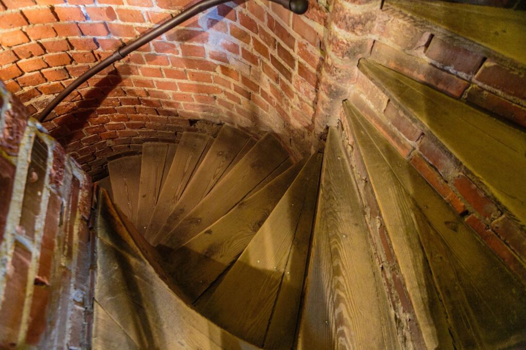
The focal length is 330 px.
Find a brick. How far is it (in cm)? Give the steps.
Location: (418, 70)
Opposite edges: (373, 49), (464, 90)
Size in pixels = √((464 - 373)² + (90 - 49)²) = 100 px
Real size ≈ 27.1 cm
Distance from the camera = focal length · real size / size in pixels = 330 · 27.1 / 100 = 89.4 cm
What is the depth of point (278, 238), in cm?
109.8
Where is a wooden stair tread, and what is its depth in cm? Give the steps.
Location: (404, 244)
Opposite edges: (348, 103), (444, 347)
Size in pixels = √((444 - 348)² + (347 - 103)²) = 262 px
Real size ≈ 64.6 cm
Distance from the camera = focal length · real size / size in pixels = 330 · 64.6 / 262 = 81.4 cm
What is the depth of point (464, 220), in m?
0.819
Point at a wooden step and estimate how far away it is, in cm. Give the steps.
Location: (270, 268)
Opposite edges: (241, 336), (320, 155)
Size in pixels = √((320 - 241)² + (336 - 155)²) = 197 px
Real size ≈ 62.6 cm
Distance from the camera = focal length · real size / size in pixels = 330 · 62.6 / 197 = 104.9 cm
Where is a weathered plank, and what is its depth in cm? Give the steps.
Location: (294, 272)
Opposite edges: (277, 348), (319, 153)
Size in pixels = √((319 - 277)² + (348 - 153)²) = 199 px
Real size ≈ 60.8 cm
Distance from the camera = focal length · real size / size in pixels = 330 · 60.8 / 199 = 100.8 cm
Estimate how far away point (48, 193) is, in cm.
74.7
